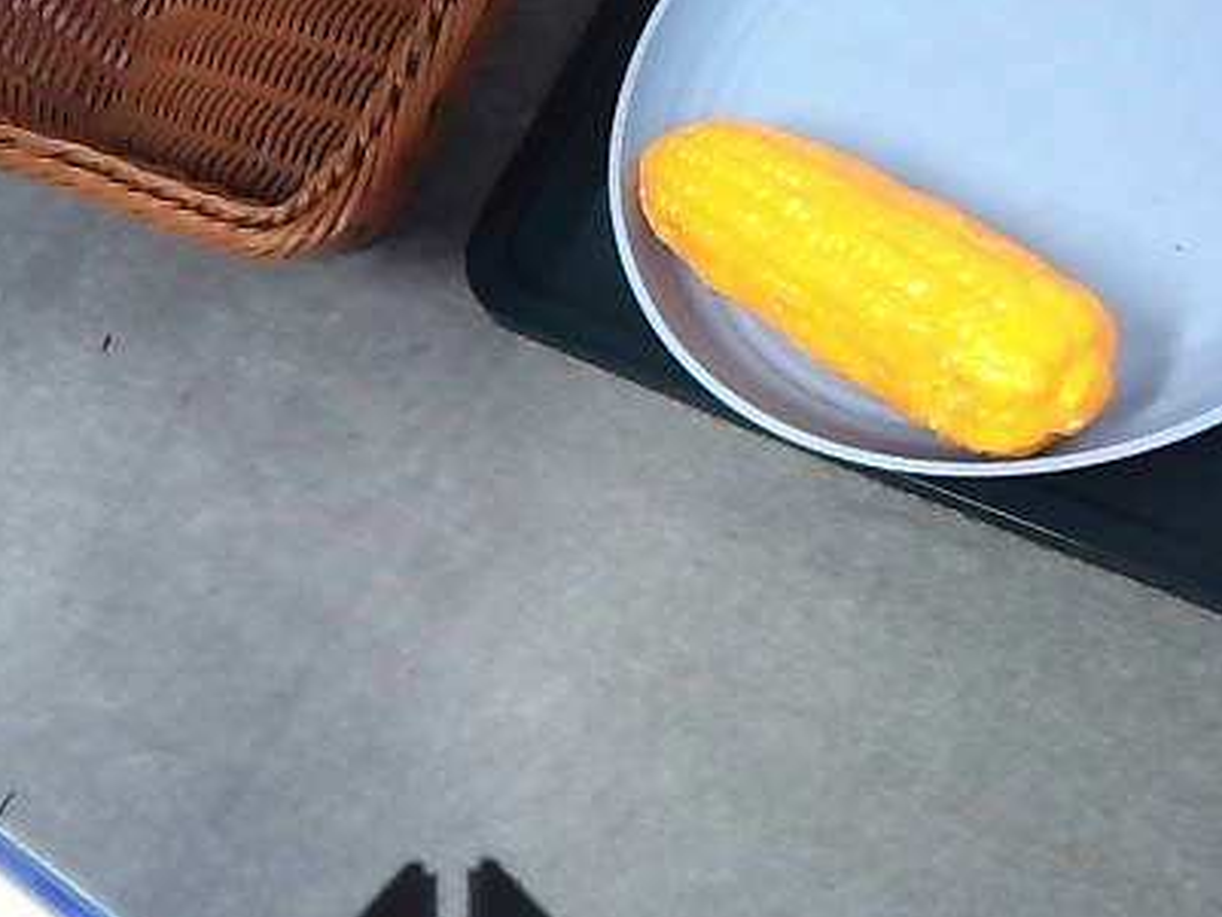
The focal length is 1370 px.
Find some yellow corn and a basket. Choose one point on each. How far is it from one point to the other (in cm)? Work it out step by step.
Yellow corn: pixel (897, 287), depth ≈ 31.1 cm
Basket: pixel (233, 74), depth ≈ 46.5 cm
Offset across the image ≈ 20.2 cm
Depth offset = 46.5 - 31.1 = 15.4 cm
Total distance = √(offset across the image² + depth offset²) = √(20.2² + 15.4²) = 25.4 cm
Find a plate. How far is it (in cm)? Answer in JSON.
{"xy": [1107, 44], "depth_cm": 35.3}
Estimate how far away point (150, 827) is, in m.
0.396
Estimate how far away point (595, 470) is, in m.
0.377
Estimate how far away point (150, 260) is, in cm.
46.7
